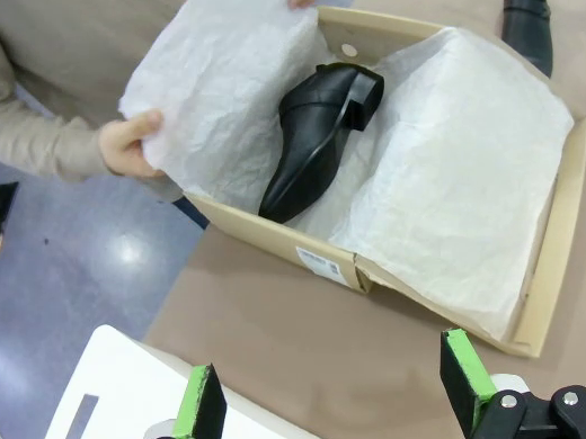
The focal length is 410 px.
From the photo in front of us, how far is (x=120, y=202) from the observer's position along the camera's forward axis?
6.285ft

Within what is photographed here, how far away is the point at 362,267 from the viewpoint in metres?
0.363

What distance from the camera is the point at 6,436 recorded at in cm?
155.9

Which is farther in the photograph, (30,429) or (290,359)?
(30,429)

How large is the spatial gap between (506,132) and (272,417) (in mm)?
422

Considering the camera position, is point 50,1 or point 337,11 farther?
point 337,11

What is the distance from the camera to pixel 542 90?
1.463 feet

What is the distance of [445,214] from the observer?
0.394 meters

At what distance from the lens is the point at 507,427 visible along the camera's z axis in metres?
0.071

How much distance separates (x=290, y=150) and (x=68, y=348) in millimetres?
1730

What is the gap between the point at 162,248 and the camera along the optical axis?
1728 mm

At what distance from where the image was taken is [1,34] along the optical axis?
410 millimetres

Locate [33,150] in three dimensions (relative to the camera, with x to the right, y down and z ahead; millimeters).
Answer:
(-326, -88, 437)

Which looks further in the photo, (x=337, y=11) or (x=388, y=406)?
(x=337, y=11)

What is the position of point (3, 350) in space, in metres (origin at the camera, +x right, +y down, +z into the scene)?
(-1.586, 0.710, 1.763)

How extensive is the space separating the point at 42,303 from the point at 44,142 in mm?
1767

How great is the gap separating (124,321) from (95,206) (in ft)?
2.200

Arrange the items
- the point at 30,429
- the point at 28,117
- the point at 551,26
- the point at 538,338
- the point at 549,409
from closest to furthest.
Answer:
the point at 549,409 → the point at 538,338 → the point at 28,117 → the point at 551,26 → the point at 30,429

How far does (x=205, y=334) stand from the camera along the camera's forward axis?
50.1 centimetres

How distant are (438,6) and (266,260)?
547 mm

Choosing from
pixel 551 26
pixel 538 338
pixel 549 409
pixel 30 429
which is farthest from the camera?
pixel 30 429

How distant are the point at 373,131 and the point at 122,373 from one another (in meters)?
0.441

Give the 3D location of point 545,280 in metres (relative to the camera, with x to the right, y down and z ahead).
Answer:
(0.287, 0.069, 0.399)
